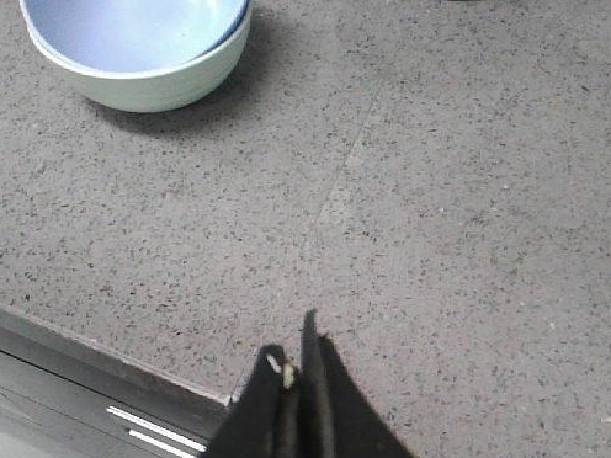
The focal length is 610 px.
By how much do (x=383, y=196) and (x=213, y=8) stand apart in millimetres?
173

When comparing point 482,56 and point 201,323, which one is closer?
point 201,323

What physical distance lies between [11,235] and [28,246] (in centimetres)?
1.3

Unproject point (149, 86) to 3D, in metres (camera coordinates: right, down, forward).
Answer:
(-0.086, -0.079, 0.333)

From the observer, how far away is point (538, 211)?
346 millimetres

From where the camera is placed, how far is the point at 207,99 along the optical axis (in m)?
0.392

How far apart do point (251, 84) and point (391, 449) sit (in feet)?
1.141

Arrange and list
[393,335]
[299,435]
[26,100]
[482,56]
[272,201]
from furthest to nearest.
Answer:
[482,56], [26,100], [272,201], [393,335], [299,435]

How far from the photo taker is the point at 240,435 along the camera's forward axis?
81 mm

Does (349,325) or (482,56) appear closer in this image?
(349,325)

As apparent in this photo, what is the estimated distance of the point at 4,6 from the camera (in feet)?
1.445

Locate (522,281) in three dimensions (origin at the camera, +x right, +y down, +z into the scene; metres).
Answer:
(0.113, 0.027, 0.321)

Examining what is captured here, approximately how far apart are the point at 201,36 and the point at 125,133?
87mm

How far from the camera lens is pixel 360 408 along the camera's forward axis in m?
0.088

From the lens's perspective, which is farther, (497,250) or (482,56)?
(482,56)

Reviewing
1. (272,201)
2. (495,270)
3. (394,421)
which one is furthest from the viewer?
(272,201)

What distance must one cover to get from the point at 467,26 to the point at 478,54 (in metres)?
0.030

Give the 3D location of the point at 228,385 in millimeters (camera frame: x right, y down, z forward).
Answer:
(-37, 74, 288)

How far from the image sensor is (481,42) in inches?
16.67

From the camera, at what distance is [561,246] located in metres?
0.333

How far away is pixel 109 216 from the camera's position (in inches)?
13.38

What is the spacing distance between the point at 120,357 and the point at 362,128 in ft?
0.644

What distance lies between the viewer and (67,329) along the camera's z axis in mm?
304
